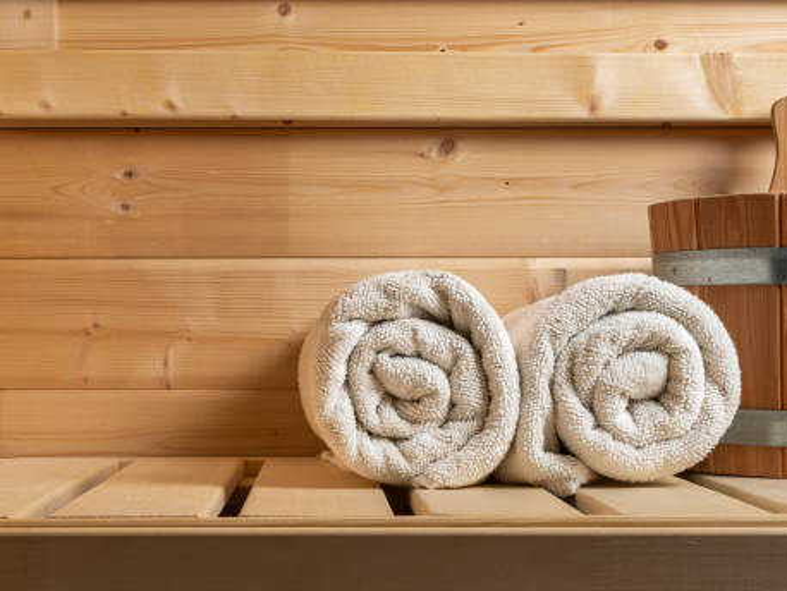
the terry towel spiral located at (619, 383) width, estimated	0.19 metres.
